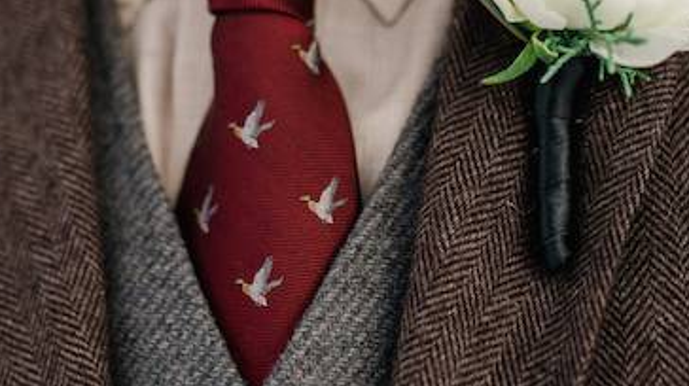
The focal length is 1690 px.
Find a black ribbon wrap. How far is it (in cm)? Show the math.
Position in the image: (557, 156)
Opposite edges: (551, 271), (568, 61)
Apparent size = √((568 - 551)² + (271 - 61)²) = 211 px
Actual size ≈ 5.6 cm
Distance from the camera = focal length × actual size / apparent size = 1690 × 5.6 / 211 = 44.9 cm
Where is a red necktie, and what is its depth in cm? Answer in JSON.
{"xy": [262, 110], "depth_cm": 48.9}
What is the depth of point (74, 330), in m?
0.471
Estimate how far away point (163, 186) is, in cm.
50.0
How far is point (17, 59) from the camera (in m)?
0.515
